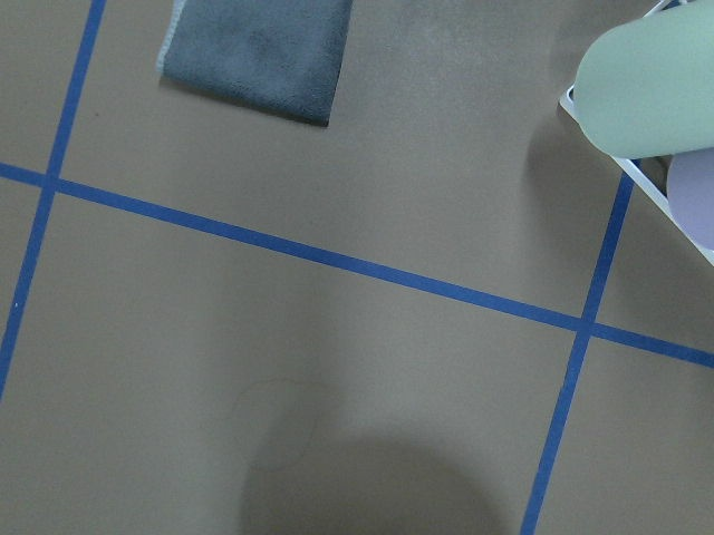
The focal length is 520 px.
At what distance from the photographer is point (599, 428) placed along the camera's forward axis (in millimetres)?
366

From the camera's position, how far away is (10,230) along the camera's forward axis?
375 mm

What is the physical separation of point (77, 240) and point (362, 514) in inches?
11.26

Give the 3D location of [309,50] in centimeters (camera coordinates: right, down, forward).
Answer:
(-3.4, -14.9, 35.7)

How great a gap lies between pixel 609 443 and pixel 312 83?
0.33 m

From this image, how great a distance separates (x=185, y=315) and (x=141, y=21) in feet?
0.70

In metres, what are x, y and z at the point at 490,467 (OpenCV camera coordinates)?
(0.094, 0.144, 0.369)

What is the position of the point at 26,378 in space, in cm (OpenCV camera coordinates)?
(-24.3, 8.3, 37.7)

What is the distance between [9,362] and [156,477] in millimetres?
137

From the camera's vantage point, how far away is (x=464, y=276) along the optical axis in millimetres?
367

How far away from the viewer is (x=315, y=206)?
0.37 metres

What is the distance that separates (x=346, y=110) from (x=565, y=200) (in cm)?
16.7

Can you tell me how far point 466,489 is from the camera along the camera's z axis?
37.0 centimetres

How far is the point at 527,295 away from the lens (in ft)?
1.20

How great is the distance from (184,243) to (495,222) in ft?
0.73

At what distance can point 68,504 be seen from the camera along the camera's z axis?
1.239 ft

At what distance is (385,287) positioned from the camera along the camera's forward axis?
36.9 cm

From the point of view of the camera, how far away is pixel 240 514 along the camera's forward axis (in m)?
0.38
